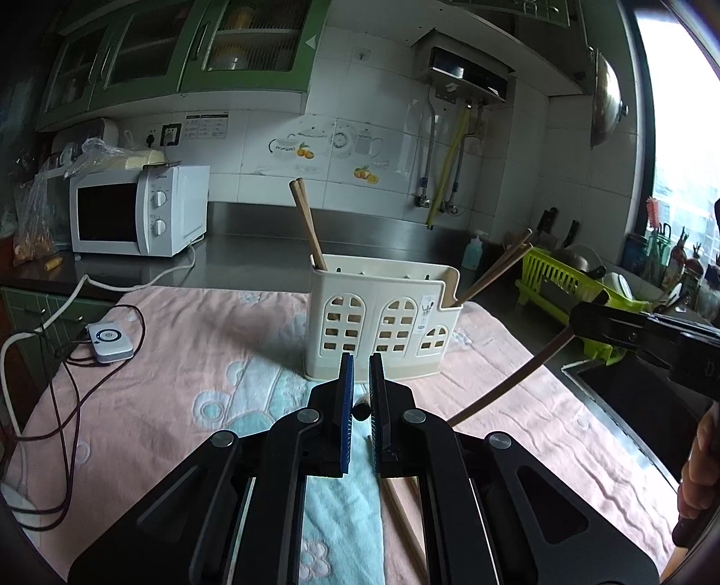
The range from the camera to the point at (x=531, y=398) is 13.3 inches.
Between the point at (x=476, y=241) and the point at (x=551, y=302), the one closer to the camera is the point at (x=551, y=302).
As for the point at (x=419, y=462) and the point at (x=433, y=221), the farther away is the point at (x=433, y=221).
